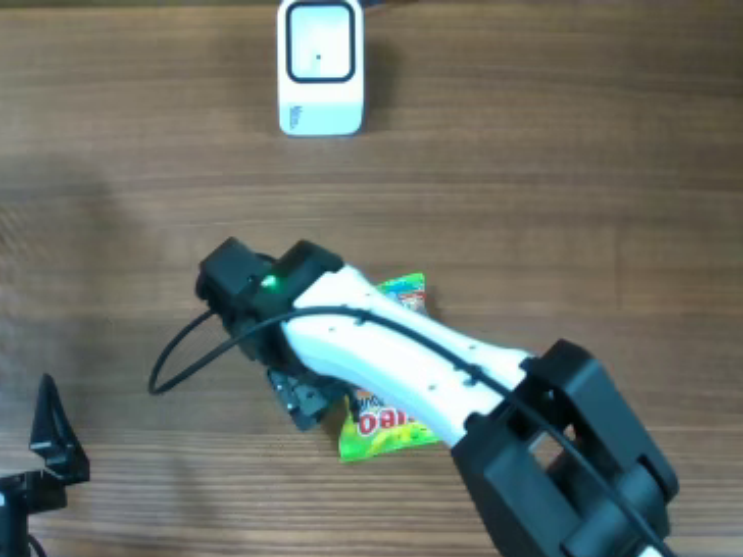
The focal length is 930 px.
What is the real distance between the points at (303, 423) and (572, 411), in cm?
34.7
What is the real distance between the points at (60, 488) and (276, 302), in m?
0.24
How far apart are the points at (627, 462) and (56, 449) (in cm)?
40.6
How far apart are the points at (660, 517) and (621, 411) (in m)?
0.07
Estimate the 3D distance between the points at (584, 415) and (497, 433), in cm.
5.0
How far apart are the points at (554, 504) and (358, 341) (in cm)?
15.6
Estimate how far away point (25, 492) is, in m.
0.69
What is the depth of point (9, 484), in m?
0.68
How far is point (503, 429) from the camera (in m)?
0.48
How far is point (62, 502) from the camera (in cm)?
72.8
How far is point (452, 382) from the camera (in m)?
0.52
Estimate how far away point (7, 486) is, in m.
0.68
